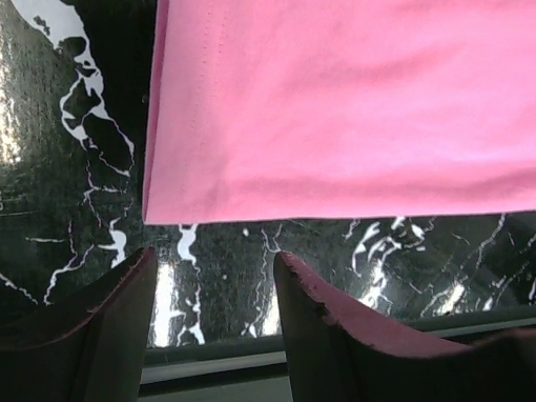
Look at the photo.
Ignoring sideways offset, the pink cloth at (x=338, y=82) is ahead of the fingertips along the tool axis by three inches.
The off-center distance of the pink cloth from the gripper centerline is two inches right.
